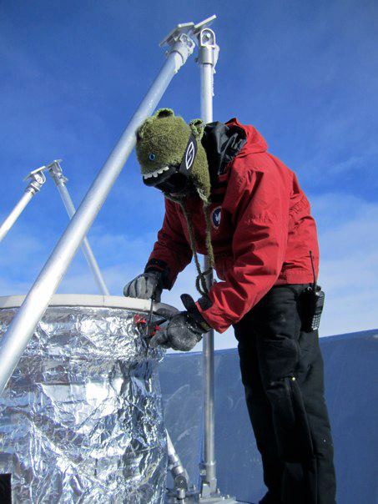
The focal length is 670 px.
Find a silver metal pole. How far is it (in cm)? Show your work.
Pixel: (208, 341)
Edge pixels: (208, 27), (208, 495)
Size in the image = 495 - 27 = 468 px
Real size: about 170.8 cm
Distance from the camera = focal length * real size / size in the image = 670 * 170.8 / 468 = 244.5 cm
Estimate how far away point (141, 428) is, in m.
2.05
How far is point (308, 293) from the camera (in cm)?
215.2
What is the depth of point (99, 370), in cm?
198.6
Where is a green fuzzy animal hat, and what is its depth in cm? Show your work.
Pixel: (168, 158)
Edge pixels: (158, 110), (206, 292)
Size in the image = sqrt((206 - 158)^2 + (292 - 110)^2) = 188 px
Real size: about 59.6 cm
Distance from the camera = focal length * real size / size in the image = 670 * 59.6 / 188 = 212.4 cm
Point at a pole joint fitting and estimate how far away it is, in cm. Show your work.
Pixel: (180, 42)
Edge pixels: (176, 71), (184, 22)
Size in the image = sqrt((184 - 176)^2 + (71 - 22)^2) = 50 px
Real size: about 18.0 cm
Distance from the camera = focal length * real size / size in the image = 670 * 18.0 / 50 = 241.2 cm
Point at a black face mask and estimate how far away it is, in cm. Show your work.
Pixel: (176, 173)
Edge pixels: (161, 190), (197, 147)
Size in the image = sqrt((197 - 161)^2 + (190 - 147)^2) = 56 px
Real size: about 18.1 cm
Distance from the camera = focal length * real size / size in the image = 670 * 18.1 / 56 = 216.6 cm
